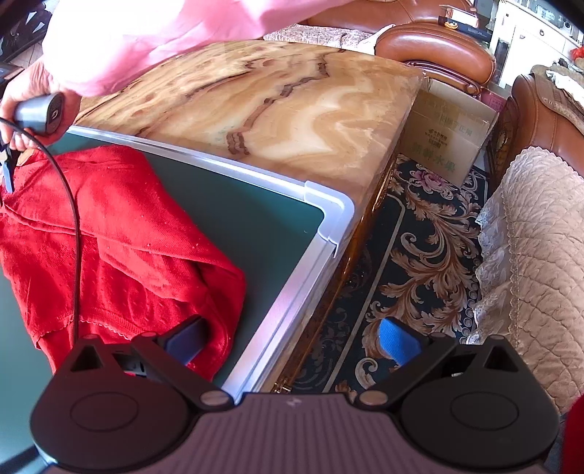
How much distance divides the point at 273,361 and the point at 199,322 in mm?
49

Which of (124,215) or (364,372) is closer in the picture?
(124,215)

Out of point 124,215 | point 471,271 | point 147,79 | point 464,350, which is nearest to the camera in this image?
point 464,350

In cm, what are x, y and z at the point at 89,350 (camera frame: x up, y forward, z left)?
(-3.4, 6.9, 7.2)

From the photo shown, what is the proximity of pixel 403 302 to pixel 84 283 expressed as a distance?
2.280 feet

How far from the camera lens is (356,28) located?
1176mm

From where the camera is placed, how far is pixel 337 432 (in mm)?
47

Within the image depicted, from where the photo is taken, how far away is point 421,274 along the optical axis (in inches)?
28.56

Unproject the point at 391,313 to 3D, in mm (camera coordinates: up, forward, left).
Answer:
(-156, 663, -245)

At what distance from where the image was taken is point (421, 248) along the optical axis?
0.78m

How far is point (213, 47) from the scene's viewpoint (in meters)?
0.60

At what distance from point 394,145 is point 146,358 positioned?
12.71 inches

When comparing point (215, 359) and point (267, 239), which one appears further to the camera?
point (267, 239)

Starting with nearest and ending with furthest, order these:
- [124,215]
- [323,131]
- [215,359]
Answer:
[215,359]
[124,215]
[323,131]

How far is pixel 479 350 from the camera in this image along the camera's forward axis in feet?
0.24

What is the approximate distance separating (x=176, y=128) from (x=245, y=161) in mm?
140

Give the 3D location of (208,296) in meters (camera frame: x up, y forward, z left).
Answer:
(-0.024, 0.145, 0.049)

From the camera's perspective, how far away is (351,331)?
0.64m

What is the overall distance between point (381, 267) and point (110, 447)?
2.477 feet

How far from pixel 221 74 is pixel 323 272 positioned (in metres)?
0.46

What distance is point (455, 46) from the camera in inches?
28.32

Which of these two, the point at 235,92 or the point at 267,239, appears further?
the point at 235,92

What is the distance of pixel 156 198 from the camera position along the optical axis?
168 millimetres
